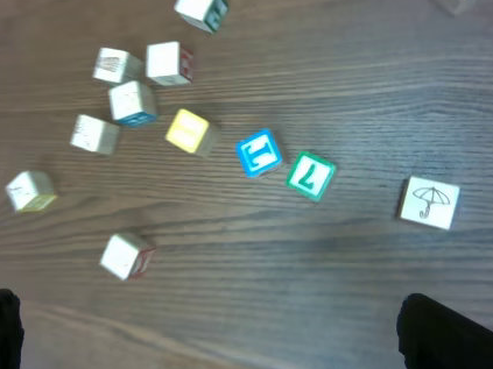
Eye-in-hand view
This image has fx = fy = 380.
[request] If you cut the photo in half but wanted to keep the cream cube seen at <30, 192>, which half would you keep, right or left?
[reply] left
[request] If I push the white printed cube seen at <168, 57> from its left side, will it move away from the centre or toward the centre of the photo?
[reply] toward the centre
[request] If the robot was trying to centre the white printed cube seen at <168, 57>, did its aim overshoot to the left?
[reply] no
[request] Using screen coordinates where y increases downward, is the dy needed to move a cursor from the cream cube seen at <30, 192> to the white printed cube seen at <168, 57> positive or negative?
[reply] negative
